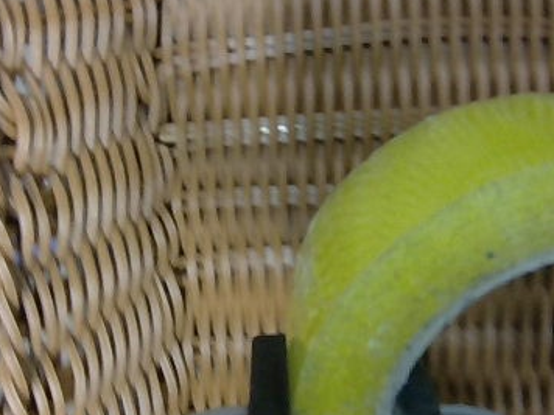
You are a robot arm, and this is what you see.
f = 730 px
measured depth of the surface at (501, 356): 21.8 centimetres
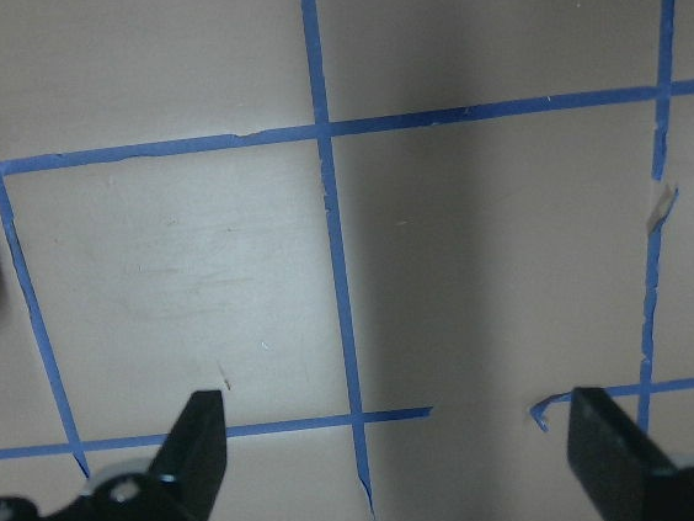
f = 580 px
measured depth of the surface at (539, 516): 50.9 centimetres
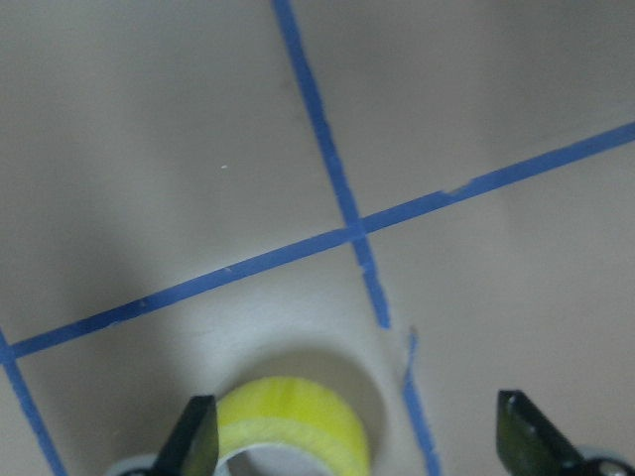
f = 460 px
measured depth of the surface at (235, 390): 28.6 centimetres
